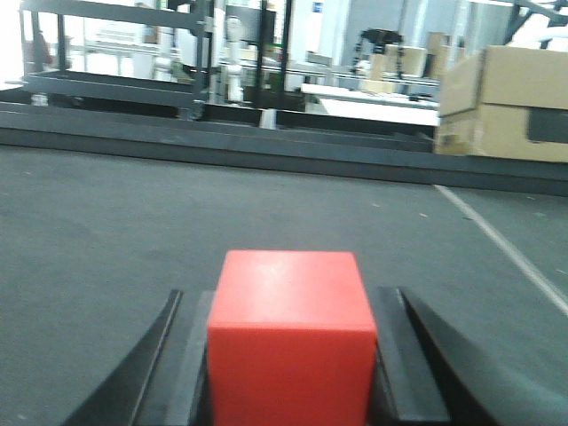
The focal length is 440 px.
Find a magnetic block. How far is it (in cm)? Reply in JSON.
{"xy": [291, 332], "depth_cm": 8.8}
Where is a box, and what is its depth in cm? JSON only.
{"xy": [510, 102], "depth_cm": 99.0}
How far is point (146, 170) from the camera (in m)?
0.967
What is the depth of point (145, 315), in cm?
50.0
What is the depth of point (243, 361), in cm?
9.1
